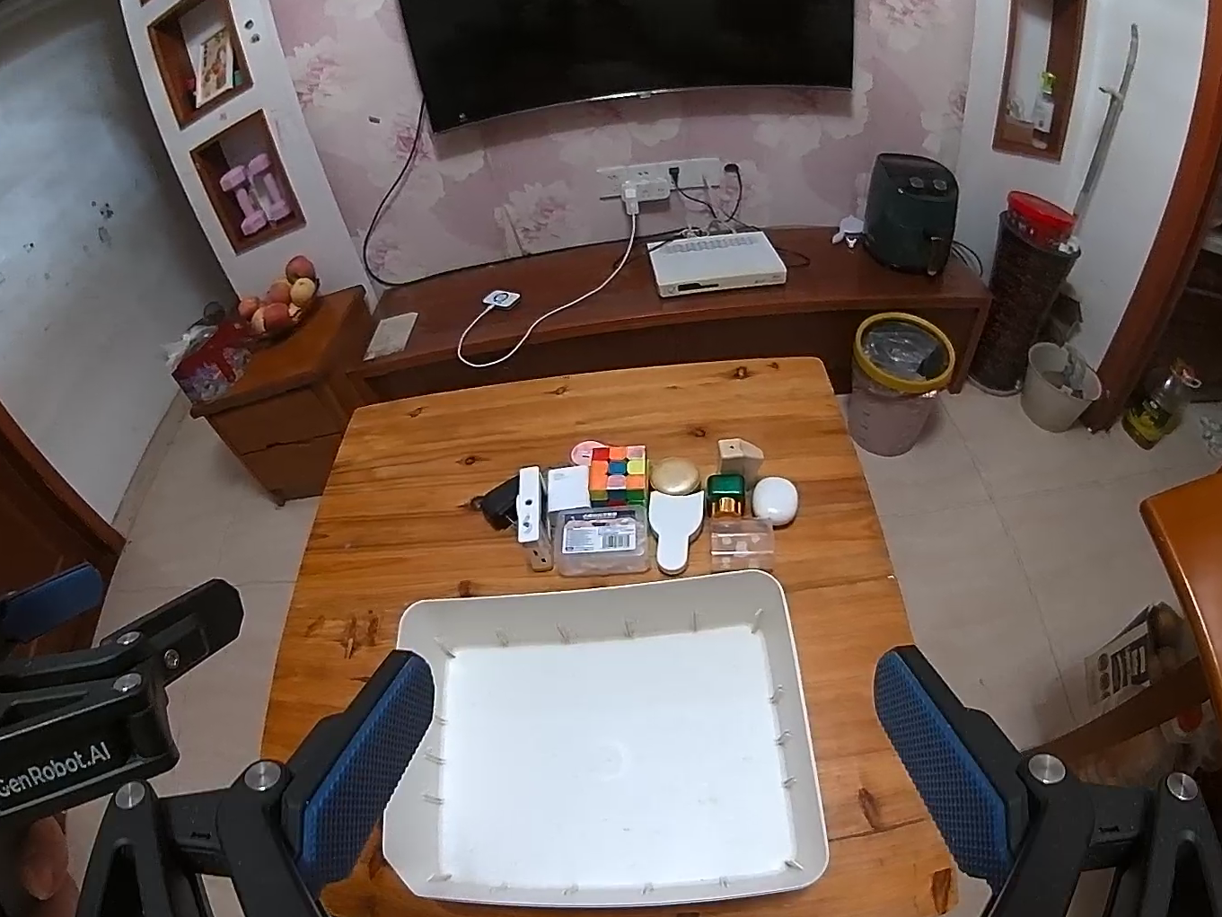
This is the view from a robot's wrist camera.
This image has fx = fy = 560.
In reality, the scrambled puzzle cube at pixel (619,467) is 5.5 centimetres wide.
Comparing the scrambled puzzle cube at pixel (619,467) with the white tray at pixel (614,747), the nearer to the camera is the white tray.
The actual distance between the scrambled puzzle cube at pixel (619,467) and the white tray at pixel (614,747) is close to 25.9 centimetres.
